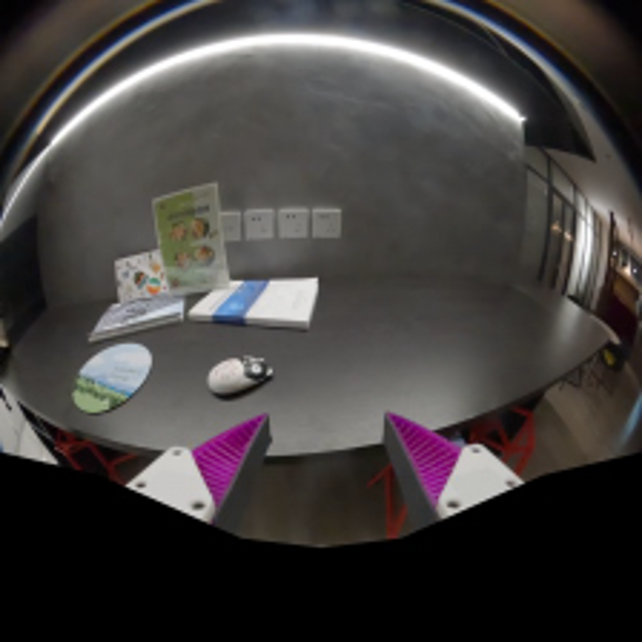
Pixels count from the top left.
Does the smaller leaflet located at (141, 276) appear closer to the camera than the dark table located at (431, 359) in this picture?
Nope.
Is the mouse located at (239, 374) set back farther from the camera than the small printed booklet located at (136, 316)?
Nope.
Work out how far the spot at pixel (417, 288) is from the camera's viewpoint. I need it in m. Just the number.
0.792
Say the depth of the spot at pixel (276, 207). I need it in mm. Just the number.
691
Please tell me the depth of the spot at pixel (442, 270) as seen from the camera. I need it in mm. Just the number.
870
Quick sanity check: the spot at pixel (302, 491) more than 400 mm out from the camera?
Yep.
